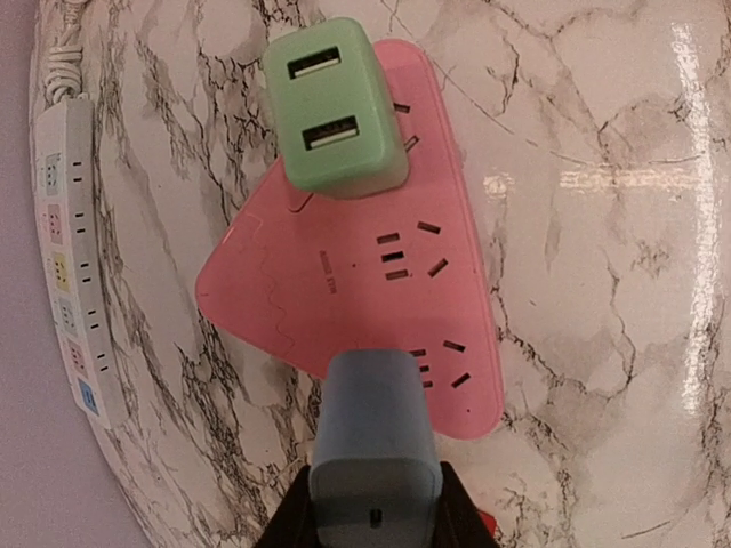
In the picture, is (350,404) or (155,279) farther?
(155,279)

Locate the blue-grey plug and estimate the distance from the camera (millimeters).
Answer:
(370, 440), 72 millimeters

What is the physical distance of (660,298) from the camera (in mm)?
124

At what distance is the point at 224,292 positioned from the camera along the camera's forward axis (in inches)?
5.82

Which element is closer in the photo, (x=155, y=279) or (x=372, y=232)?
(x=372, y=232)

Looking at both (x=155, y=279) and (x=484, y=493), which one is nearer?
(x=484, y=493)

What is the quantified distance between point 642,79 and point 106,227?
354mm

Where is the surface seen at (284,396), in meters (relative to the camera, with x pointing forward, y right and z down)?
(0.215, -0.051, 0.067)

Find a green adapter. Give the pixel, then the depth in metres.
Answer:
(336, 109), 0.079 metres

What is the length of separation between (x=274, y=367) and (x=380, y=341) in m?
0.099

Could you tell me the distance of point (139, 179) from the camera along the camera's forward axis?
0.751 feet

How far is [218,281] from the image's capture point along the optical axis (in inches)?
5.81

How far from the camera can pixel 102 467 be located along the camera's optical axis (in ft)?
1.334

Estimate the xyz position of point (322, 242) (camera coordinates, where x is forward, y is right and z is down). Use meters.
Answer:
(0.134, -0.018, -0.014)

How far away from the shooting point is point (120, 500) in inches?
16.59

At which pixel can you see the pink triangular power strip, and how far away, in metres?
(331, 285), 0.137 metres

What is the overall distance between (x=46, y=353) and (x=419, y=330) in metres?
0.485

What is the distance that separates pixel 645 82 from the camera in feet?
0.353

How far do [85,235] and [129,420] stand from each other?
19.3 centimetres

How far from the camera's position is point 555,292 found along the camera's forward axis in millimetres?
142
